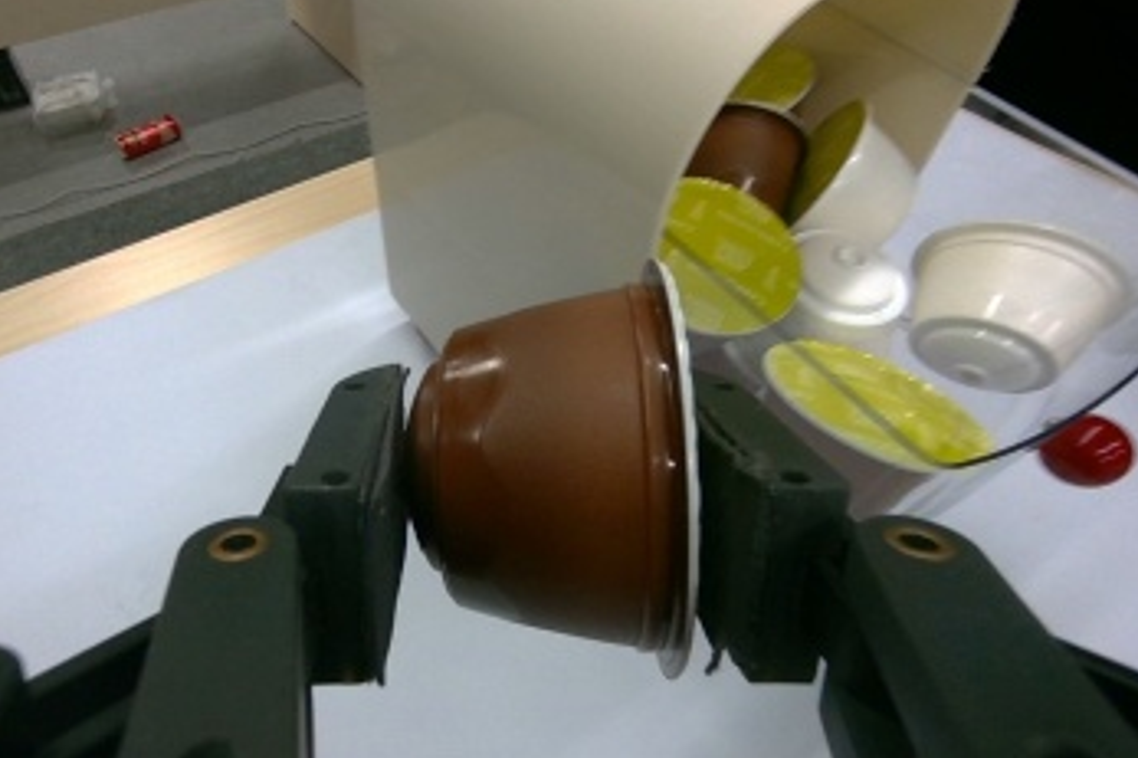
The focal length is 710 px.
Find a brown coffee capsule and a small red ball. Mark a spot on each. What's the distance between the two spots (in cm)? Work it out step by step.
Brown coffee capsule: at (552, 461), depth ≈ 8.1 cm
Small red ball: at (1087, 454), depth ≈ 16.1 cm
Difference across the image ≈ 13.1 cm
Depth difference = 16.1 - 8.1 = 8.0 cm
Straight-line distance = √(difference across the image² + depth difference²) = √(13.1² + 8.0²) = 15.3 cm
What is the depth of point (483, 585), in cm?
8.8
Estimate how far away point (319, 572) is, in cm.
7.3
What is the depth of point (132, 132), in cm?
167.7
